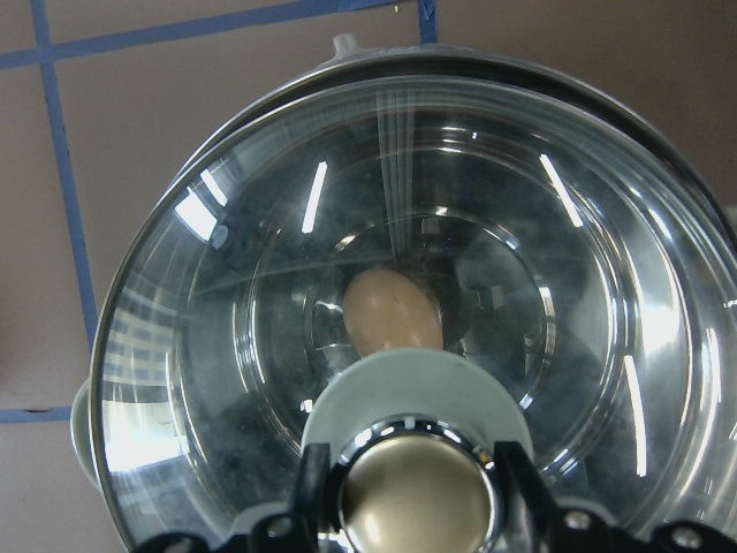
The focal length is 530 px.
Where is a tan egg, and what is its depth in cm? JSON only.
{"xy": [387, 311], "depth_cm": 26.3}
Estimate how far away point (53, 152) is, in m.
0.346
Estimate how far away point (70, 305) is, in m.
0.359
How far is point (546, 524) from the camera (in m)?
0.112
